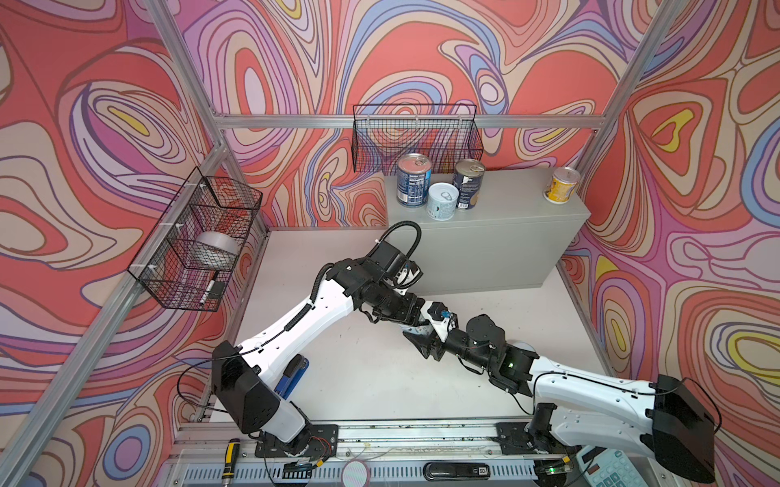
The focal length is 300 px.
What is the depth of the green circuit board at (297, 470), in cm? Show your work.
Opposite edges: (282, 470), (312, 470)
Real span ≈ 7.3 cm
Span in pixels = 312 - 282 = 30 px
Depth = focal length × real span / span in pixels = 300 × 7.3 / 30 = 73.0 cm
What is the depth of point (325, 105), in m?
0.918
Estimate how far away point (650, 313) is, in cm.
77.6
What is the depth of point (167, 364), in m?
0.739
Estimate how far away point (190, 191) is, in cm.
78.9
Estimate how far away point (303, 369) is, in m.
0.856
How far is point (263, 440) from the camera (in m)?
0.737
